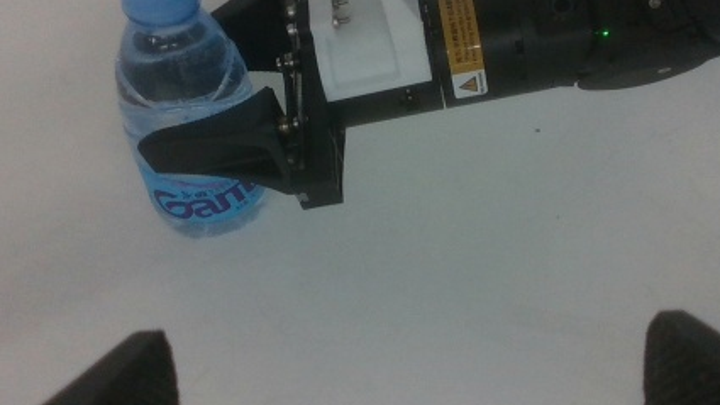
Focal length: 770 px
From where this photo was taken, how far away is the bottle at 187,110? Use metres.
0.342 metres
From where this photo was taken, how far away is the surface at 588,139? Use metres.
0.500 metres
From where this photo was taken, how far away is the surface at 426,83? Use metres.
0.321 metres
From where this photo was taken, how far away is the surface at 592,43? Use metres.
0.305 metres
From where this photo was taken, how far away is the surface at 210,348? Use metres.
0.405 metres
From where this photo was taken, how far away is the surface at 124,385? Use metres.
0.100 metres
